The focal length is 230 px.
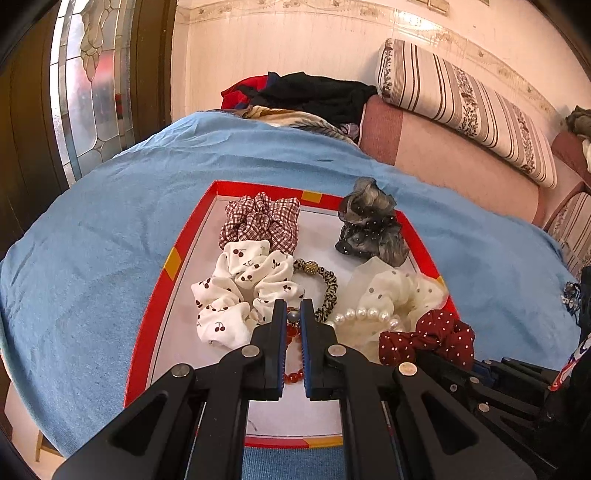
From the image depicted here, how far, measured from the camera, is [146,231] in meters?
0.228

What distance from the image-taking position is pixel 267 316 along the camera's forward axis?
0.144 meters

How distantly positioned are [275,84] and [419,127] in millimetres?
481

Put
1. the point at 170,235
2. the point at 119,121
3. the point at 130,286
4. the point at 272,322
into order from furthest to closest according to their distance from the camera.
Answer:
1. the point at 119,121
2. the point at 170,235
3. the point at 130,286
4. the point at 272,322

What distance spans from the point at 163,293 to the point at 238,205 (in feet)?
0.351

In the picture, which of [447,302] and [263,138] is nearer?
[447,302]

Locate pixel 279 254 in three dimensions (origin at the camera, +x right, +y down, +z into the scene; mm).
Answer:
(-11, 5, 165)

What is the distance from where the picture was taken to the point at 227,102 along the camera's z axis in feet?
2.356

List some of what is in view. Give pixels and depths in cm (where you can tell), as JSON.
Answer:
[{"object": "striped cushion", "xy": [462, 103], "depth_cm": 39.6}, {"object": "blue blanket", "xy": [110, 229], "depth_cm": 21.8}, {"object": "cherry-print scrunchie", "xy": [239, 291], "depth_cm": 15.1}, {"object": "plaid scrunchie", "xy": [262, 221], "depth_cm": 21.7}, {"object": "red bead bracelet", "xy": [294, 377]}, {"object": "dark red dotted scrunchie", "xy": [432, 338], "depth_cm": 12.0}]

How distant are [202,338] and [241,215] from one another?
117 millimetres

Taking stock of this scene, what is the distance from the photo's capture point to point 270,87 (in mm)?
622

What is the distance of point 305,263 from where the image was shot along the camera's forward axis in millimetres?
210

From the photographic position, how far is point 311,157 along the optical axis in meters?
0.454

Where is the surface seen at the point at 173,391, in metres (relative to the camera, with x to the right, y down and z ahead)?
(-0.038, 0.045, 0.054)

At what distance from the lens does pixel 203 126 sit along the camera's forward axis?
483 millimetres

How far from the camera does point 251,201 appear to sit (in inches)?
9.09

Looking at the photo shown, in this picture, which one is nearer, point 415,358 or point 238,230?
point 415,358

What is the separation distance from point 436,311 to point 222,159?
40.5cm
